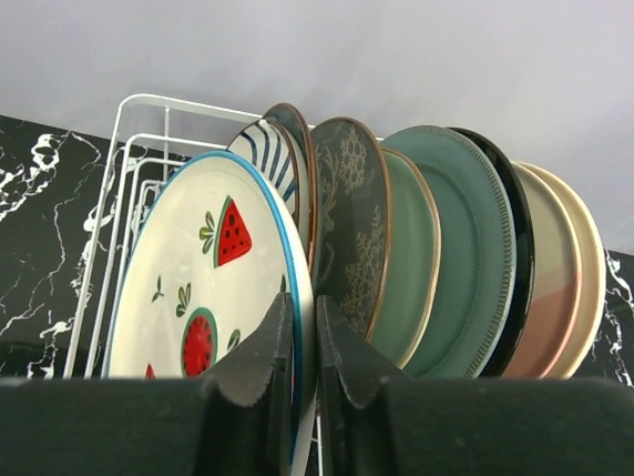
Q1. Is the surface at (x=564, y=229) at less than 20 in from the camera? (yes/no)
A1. Yes

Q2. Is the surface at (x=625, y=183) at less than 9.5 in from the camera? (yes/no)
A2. No

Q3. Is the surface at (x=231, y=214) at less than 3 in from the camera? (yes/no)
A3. No

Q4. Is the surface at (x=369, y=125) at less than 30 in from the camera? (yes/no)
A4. Yes

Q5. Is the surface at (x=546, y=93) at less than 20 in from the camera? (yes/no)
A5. Yes

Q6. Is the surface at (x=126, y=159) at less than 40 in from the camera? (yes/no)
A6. Yes

